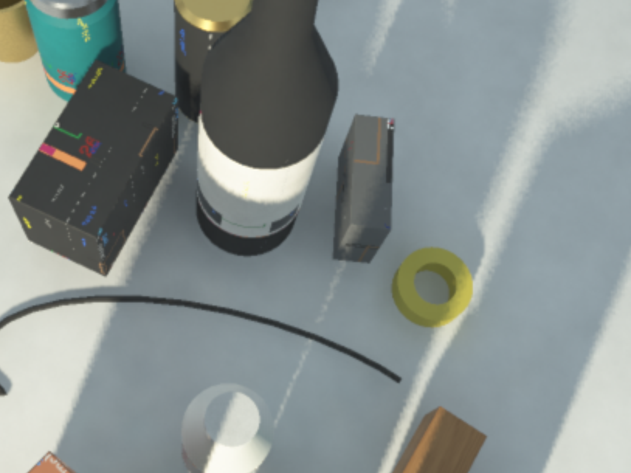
The distance from the camera to the box @ column 98, row 168 is 0.552 m.
The picture puts pixel column 382, row 174 at a depth of 0.592 m.
From the look of it, pixel column 64, row 197 is 0.542 m from the camera.
Between the jar @ column 72, row 10 and pixel column 194, row 146, the one that comes first in depth is the jar @ column 72, row 10.
